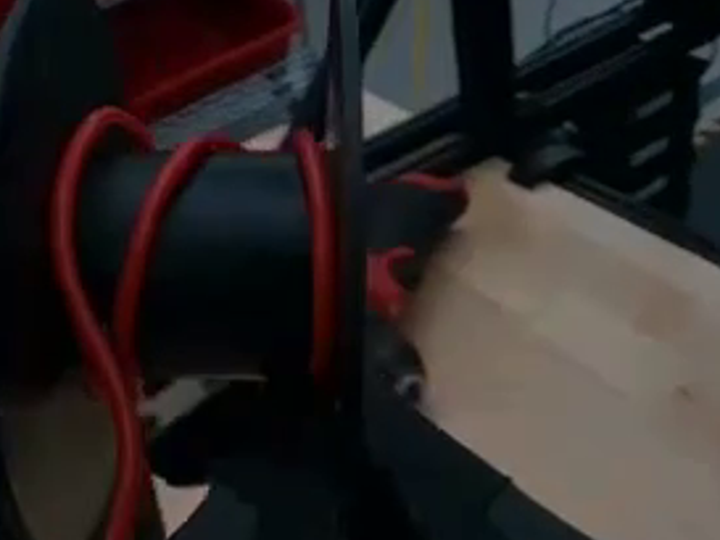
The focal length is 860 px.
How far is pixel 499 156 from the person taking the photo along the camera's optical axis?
0.682 meters

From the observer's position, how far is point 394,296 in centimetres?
51.7

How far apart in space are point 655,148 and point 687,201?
9.4cm

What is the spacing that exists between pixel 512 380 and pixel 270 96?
1709 mm

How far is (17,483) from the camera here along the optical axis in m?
0.101

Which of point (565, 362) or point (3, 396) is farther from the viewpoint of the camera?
point (565, 362)

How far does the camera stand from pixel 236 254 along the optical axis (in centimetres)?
11.1

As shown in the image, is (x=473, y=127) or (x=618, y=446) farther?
(x=473, y=127)

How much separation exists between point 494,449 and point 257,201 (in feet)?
1.205

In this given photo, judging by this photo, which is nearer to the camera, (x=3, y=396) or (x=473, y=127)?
(x=3, y=396)

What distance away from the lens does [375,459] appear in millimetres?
84

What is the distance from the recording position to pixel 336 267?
10.4 centimetres

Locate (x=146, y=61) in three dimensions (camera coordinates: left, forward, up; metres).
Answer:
(0.507, 1.974, 0.492)

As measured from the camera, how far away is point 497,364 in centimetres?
50.5

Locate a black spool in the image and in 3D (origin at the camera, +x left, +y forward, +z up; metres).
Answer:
[193,259], at (0.022, 0.112, 0.001)

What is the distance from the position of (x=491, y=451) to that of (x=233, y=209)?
369 millimetres

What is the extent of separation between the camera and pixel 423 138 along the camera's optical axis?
0.687m

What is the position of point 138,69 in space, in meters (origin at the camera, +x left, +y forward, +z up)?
(0.520, 1.953, 0.468)
